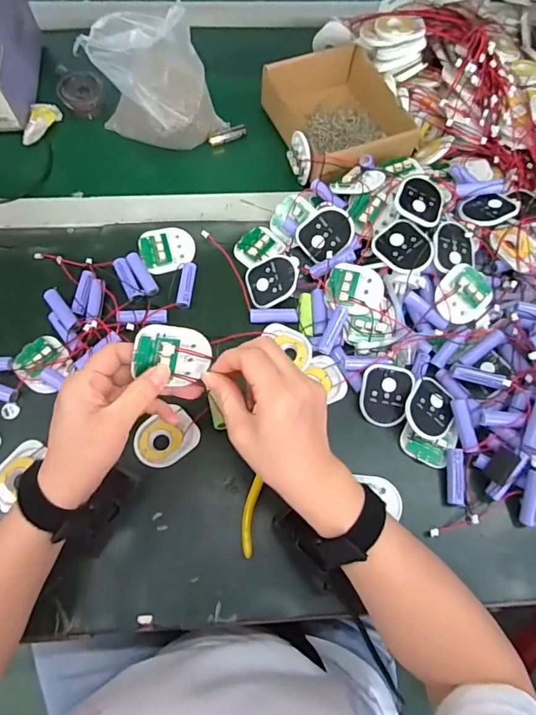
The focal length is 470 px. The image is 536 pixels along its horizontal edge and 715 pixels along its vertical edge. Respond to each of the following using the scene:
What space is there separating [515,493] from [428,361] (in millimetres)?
141

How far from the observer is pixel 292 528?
15.20 inches

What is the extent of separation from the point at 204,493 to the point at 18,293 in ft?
0.928

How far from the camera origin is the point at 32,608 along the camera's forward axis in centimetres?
36.9

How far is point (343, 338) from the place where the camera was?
0.479 metres

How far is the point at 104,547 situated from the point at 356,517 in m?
0.218

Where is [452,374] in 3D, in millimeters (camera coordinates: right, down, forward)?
(177, 16, 453)

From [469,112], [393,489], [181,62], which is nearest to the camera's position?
[393,489]

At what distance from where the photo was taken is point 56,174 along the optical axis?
2.029 feet

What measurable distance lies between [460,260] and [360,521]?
0.279 metres

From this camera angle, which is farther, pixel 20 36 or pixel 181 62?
pixel 20 36

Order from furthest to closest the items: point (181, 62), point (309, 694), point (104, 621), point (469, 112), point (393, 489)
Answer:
point (469, 112) > point (181, 62) > point (393, 489) > point (104, 621) > point (309, 694)

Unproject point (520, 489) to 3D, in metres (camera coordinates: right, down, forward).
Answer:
(0.226, 0.118, 0.423)

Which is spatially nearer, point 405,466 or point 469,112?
point 405,466

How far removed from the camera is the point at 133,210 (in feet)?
1.727

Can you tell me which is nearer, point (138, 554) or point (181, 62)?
point (138, 554)

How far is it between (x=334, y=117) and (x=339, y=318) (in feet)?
0.981

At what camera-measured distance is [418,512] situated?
0.426m

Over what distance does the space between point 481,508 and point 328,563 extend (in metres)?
0.158

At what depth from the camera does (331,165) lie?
1.730 feet

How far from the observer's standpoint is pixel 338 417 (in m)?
0.464

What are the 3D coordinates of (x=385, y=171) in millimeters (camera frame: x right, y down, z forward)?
(129, -204, 522)

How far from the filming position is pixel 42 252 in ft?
1.689
